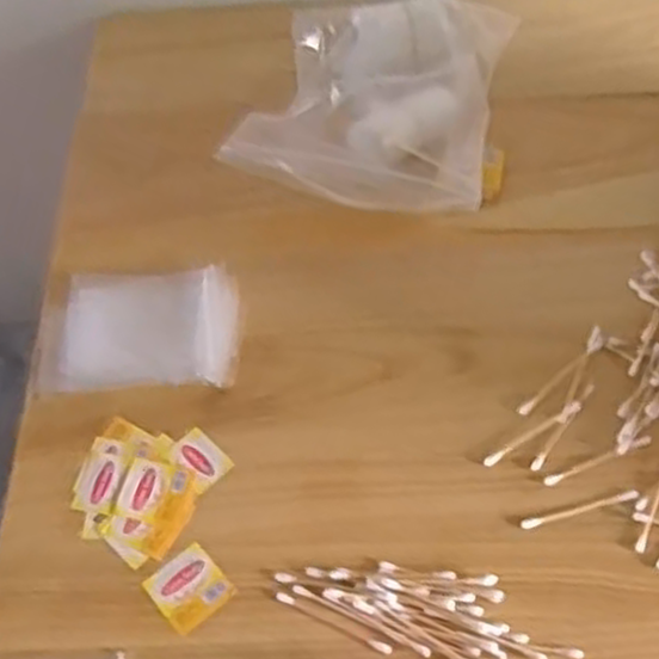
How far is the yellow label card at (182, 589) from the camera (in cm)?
53.2
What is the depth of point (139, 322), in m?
0.604
